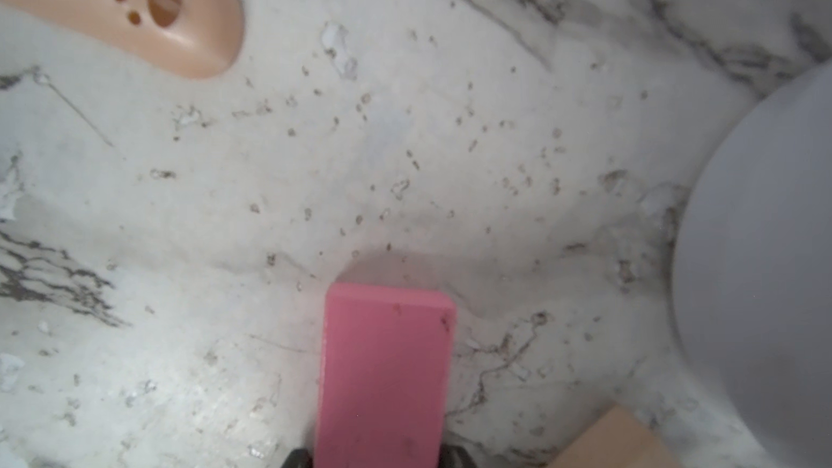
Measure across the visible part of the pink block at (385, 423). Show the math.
True size ≈ 2.8 cm
Endpoints: (318, 417), (441, 428)
Size in the image = √((441 - 318)² + (428 - 417)²) = 123 px
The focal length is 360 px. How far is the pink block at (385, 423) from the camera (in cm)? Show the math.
Distance = focal length · true size / size in the image = 360 · 2.8 / 123 = 8.2 cm
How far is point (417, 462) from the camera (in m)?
0.08
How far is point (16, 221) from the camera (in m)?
0.09
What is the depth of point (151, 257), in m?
0.09
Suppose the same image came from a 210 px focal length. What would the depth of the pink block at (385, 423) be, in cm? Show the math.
Distance = focal length · true size / size in the image = 210 · 2.8 / 123 = 4.8 cm
